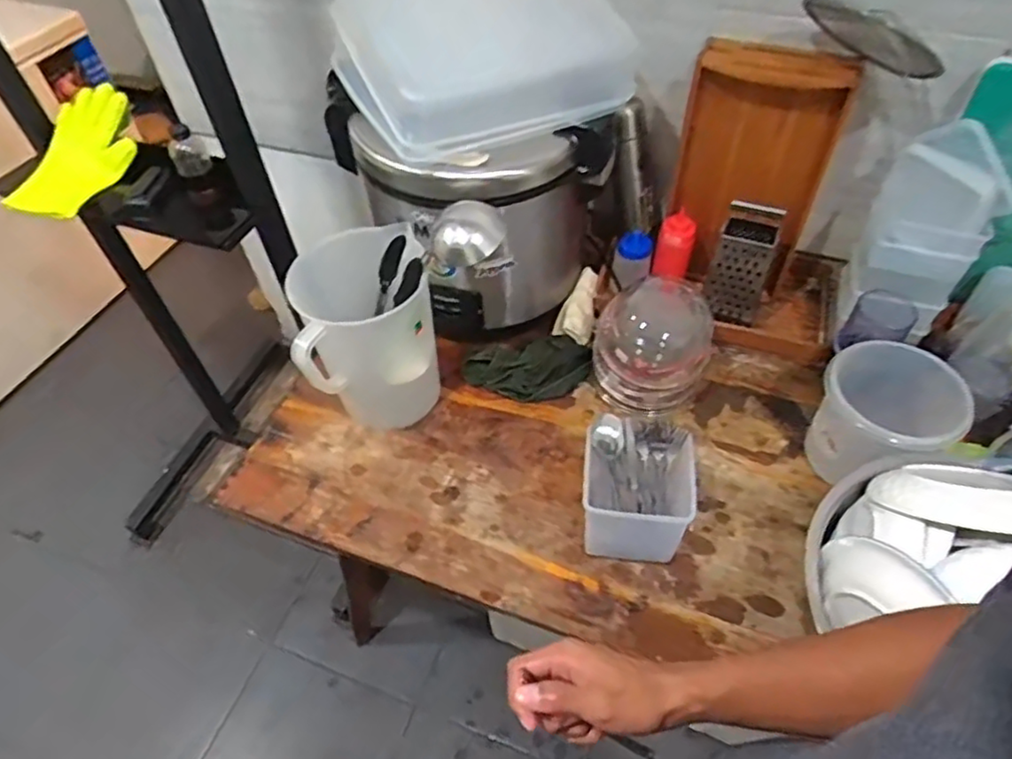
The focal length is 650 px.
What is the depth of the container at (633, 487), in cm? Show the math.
Edge pixels: (638, 419), (638, 561)
Physical size ≈ 19.4 cm
Size in the image = 561 - 419 = 142 px
Distance = focal length * physical size / size in the image = 650 * 19.4 / 142 = 88.8 cm
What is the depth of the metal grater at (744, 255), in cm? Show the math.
Edge pixels: (761, 205), (723, 322)
Physical size ≈ 20.8 cm
Size in the image = sqrt((761 - 723)^2 + (322 - 205)^2) = 123 px
Distance = focal length * physical size / size in the image = 650 * 20.8 / 123 = 109.9 cm
